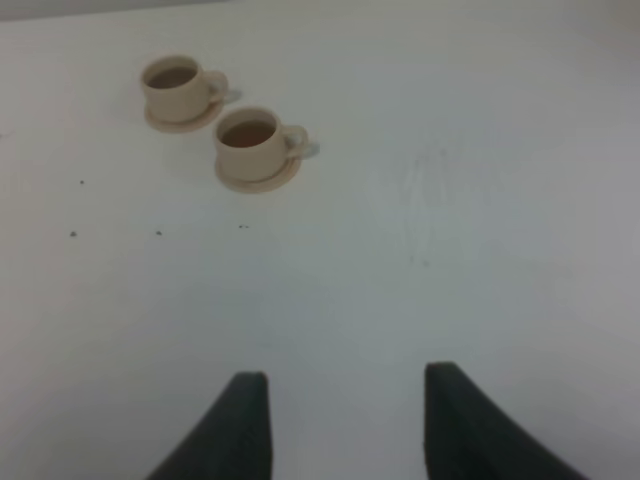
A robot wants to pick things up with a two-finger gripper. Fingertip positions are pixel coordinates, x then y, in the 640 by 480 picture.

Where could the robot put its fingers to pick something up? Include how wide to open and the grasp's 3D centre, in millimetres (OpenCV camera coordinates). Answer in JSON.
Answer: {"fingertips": [[152, 121], [228, 75]], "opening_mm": 90, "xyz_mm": [-121, -134, 570]}

